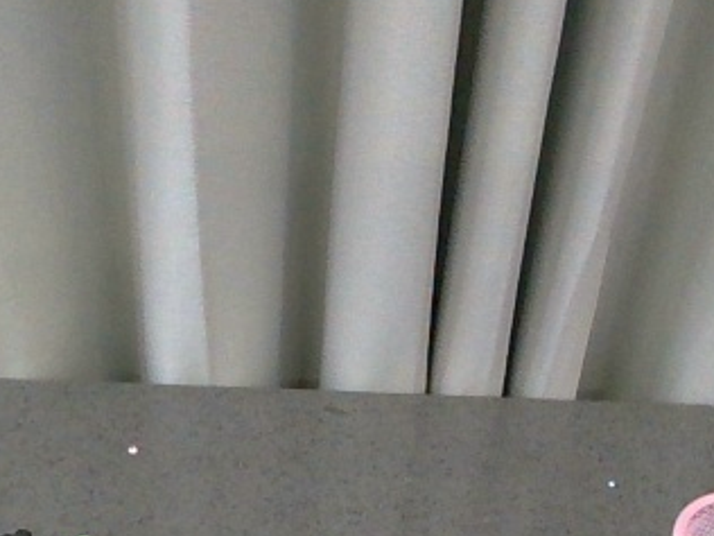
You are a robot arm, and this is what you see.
The depth of the spot at column 68, row 96 is 59 centimeters.
Along the camera's viewing axis, the spot at column 3, row 272 is 60 centimeters out.
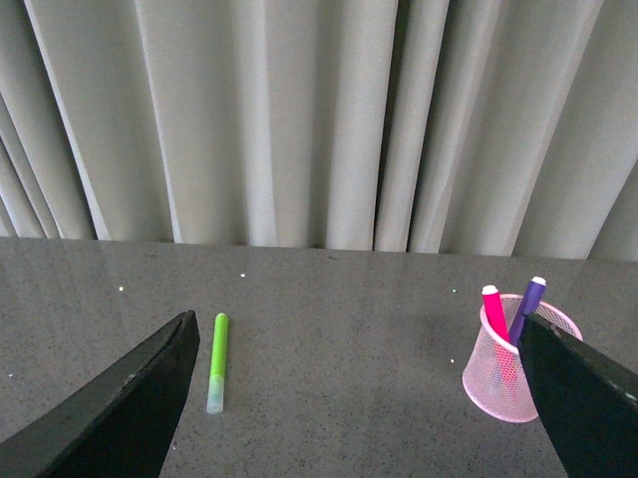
The depth of the spot at column 559, row 442 is 9 centimeters.
Along the camera's viewing axis, the spot at column 323, row 337 is 49 centimeters out.
